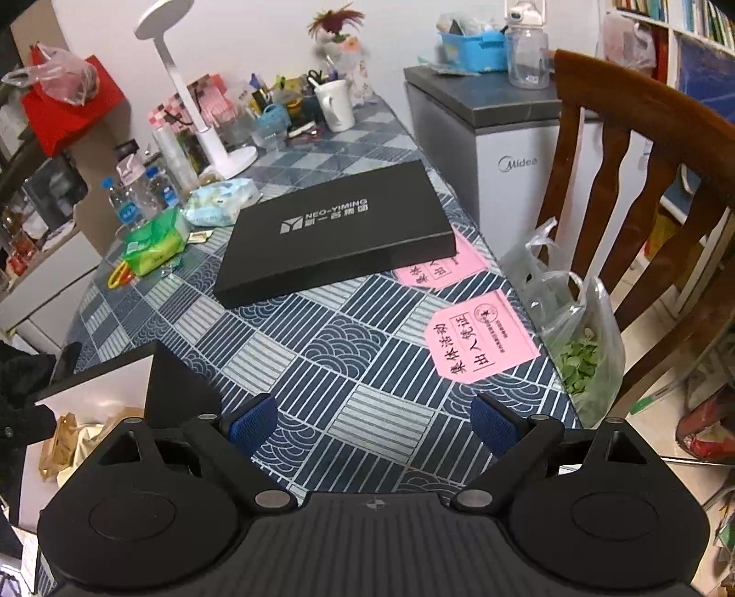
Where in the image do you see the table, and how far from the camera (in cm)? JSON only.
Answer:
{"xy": [368, 368], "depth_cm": 35.1}

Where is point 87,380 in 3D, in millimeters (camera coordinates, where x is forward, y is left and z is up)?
(292, 338, -75)

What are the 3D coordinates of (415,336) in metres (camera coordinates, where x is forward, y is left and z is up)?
(0.360, -0.041, -0.022)

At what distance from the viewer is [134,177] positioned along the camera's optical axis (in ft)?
2.021

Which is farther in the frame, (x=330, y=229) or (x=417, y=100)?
(x=417, y=100)

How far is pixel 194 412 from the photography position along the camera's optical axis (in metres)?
0.298

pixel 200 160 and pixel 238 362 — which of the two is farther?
pixel 200 160

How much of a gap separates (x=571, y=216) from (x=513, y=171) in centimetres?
16.8

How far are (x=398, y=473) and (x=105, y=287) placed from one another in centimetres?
76.6

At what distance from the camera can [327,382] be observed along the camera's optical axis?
1.152 feet

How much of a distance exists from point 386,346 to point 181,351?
295 millimetres

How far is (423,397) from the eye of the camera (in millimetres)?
317

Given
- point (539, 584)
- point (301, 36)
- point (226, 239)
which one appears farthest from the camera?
point (301, 36)

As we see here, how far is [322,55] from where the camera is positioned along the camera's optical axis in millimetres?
859

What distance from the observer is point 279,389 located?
357 millimetres

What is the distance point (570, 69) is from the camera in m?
0.376

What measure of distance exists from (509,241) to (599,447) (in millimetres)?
868

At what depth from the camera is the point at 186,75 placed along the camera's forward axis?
0.791m
